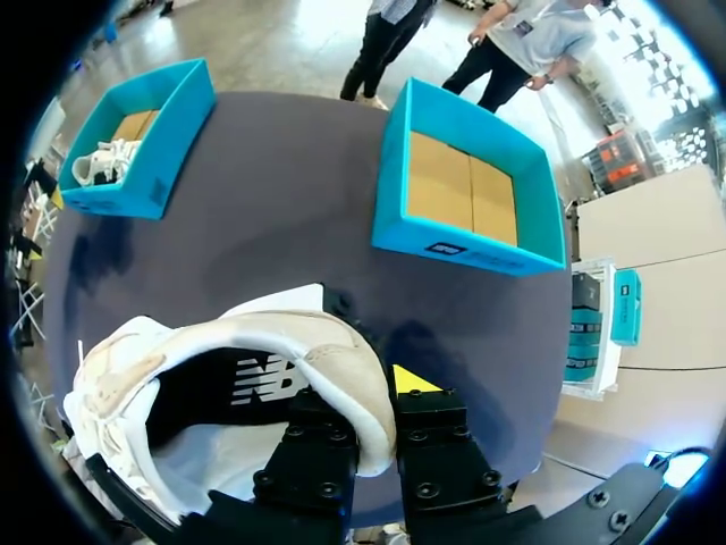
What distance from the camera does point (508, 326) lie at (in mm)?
482

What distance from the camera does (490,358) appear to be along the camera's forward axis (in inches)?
18.07

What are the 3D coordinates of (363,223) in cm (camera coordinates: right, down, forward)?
(-2.7, -9.8, 40.6)

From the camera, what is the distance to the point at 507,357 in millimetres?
475

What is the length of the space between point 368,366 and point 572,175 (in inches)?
142.82

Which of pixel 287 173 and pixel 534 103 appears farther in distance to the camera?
pixel 534 103

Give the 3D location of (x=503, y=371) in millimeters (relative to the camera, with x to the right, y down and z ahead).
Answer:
(285, 213, 468)

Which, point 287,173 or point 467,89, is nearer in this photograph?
point 287,173

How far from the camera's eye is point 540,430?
1.658ft

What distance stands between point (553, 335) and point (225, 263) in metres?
0.798

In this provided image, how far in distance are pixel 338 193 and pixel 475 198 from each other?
0.301 metres

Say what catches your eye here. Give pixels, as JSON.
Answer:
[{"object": "shoe", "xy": [228, 382]}]

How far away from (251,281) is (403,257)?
10.31 inches

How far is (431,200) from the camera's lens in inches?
17.53

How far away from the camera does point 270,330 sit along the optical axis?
0.266ft

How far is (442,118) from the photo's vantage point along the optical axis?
40.4 cm

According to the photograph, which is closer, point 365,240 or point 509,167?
point 365,240

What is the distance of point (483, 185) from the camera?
495 mm
